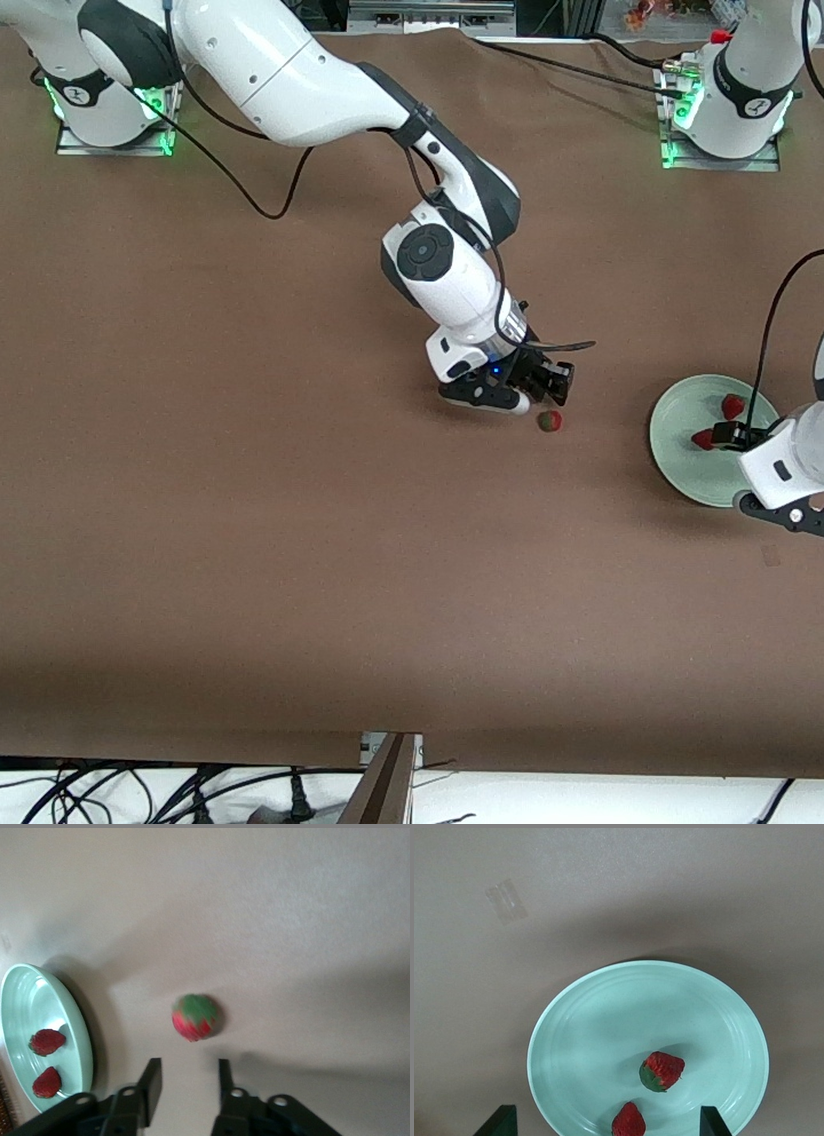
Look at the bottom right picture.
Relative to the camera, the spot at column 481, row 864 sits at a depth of 9 inches.
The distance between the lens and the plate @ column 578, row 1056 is 11 inches.
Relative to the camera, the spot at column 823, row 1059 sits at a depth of 10 inches.
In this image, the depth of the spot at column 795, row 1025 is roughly 10 inches.
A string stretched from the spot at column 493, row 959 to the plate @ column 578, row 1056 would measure 4 inches.
